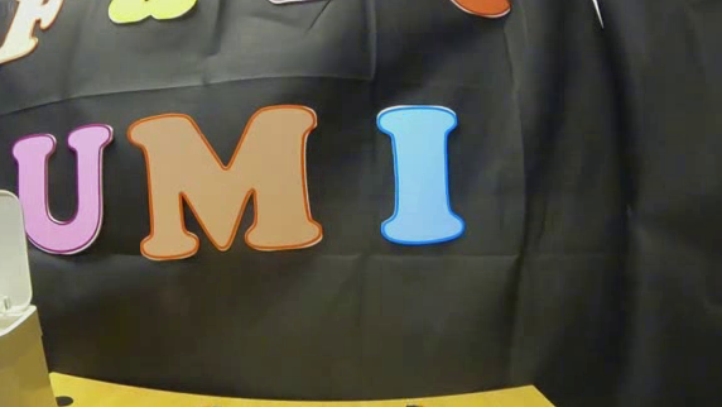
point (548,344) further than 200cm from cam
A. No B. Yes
A
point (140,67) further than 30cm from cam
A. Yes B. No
A
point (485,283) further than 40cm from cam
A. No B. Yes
B
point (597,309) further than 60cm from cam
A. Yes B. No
A
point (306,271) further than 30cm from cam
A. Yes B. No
A
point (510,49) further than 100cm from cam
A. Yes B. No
B
